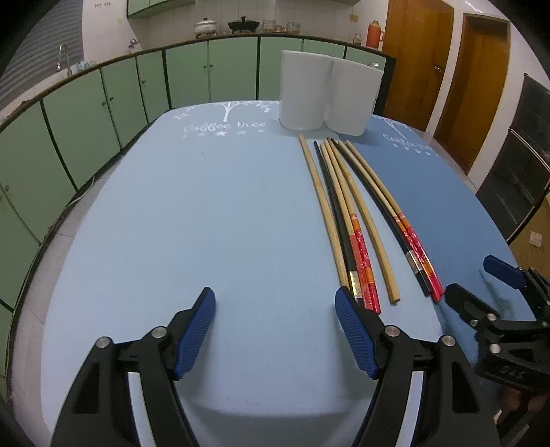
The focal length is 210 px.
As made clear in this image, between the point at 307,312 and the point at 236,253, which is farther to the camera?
the point at 236,253

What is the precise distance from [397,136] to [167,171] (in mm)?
401

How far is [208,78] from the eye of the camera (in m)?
1.499

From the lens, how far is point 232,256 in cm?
14.7

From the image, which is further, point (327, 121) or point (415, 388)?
point (327, 121)

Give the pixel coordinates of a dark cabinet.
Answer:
(523, 166)

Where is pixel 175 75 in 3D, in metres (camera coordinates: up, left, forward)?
(1.542, 0.970, 1.445)

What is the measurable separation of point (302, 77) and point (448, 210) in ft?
0.842

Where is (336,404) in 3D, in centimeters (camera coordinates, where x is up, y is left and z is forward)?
(-9.5, -3.4, 8.6)

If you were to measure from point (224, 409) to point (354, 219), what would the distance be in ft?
0.546

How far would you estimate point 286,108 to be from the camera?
0.269 metres

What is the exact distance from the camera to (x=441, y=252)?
0.158 metres

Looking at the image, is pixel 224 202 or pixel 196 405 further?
pixel 224 202

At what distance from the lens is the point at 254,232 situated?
0.161 metres

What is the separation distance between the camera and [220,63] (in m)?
1.382

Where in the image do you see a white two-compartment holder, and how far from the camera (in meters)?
(328, 92), 0.246 meters

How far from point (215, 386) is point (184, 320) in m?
0.046

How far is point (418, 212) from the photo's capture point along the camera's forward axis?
19.2cm

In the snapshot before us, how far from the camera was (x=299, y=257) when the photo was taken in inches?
5.89

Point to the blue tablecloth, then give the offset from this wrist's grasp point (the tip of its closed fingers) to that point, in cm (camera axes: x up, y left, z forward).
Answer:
(207,223), offset (4.3, 5.5, 3.4)
